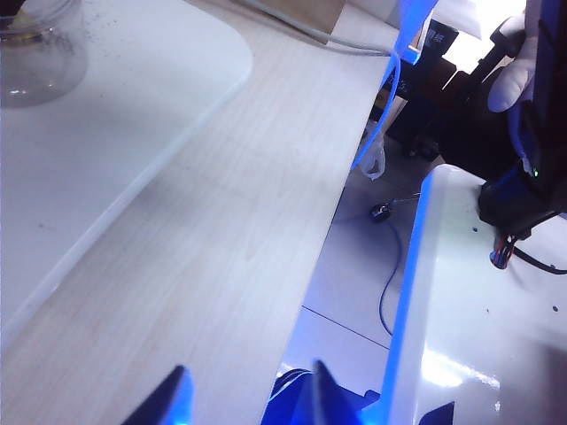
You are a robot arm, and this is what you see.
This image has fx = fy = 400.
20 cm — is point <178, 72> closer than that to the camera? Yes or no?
No.
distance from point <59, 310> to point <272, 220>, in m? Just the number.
0.173
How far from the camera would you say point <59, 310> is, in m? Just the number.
0.268
